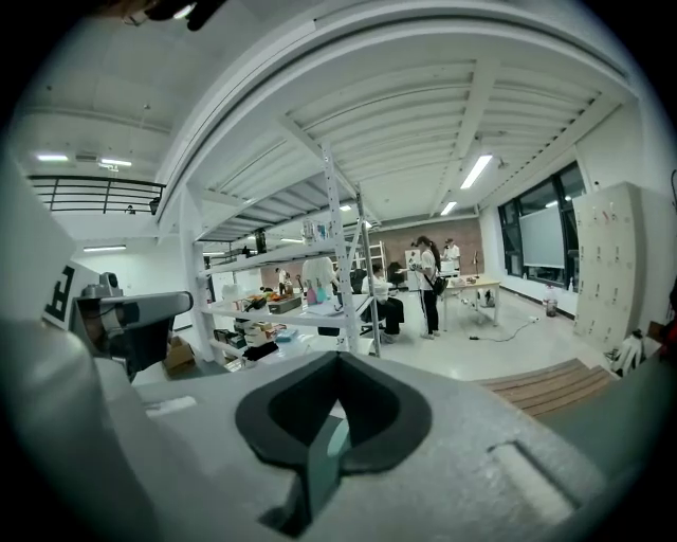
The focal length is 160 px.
Prompt: Find out if the spot at pixel <444, 283> is farther than 1 metre from the camera
Return a boolean.
Response: true

Prompt: How far is the spot at pixel <259, 256> away from the spot at pixel <444, 283>? Roughly is fine.
Response: about 2.2 metres

Prompt: Distance of the spot at pixel <266, 350> from camera < 3 metres? Return a boolean.
Response: true

Prompt: The spot at pixel <326, 210> is less than 2.9 metres from camera, true? Return a boolean.
Response: true

Prompt: Now determine: the spot at pixel <259, 256> or the spot at pixel <216, 366>, which is farther from the camera?
Response: the spot at pixel <216, 366>

